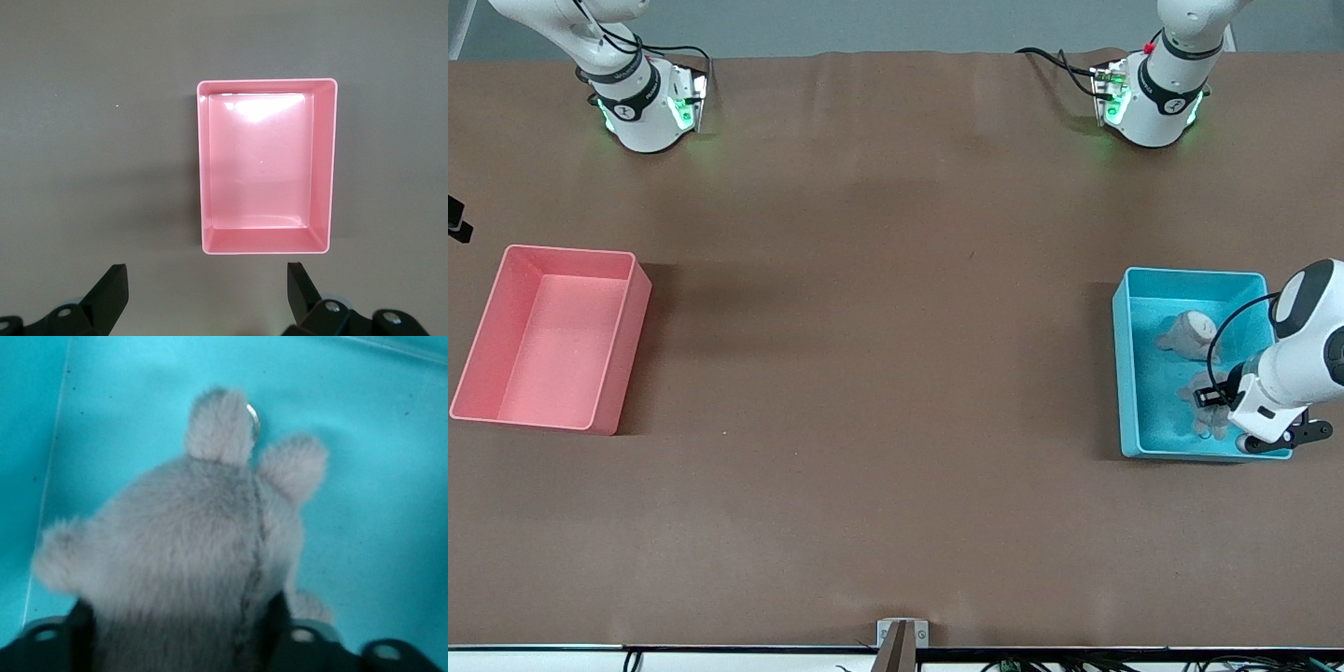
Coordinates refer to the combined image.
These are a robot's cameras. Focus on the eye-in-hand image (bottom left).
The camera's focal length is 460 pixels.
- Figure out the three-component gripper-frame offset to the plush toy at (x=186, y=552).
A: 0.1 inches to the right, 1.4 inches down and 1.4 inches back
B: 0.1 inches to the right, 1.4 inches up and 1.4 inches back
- B: 0.1 inches to the right, 1.4 inches up and 1.4 inches back
